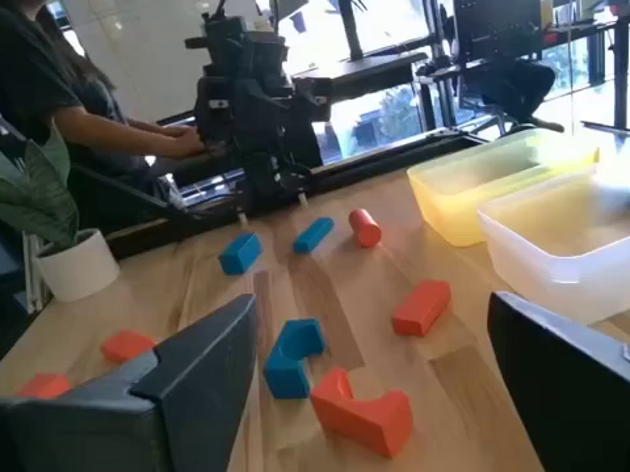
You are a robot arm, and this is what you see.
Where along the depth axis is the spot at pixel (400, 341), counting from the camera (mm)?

353

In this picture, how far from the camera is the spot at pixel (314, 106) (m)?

0.567

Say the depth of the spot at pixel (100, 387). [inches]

2.5

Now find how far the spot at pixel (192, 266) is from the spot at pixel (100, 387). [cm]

58.3

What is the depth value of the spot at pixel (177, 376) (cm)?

6.5

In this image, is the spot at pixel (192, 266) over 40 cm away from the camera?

Yes

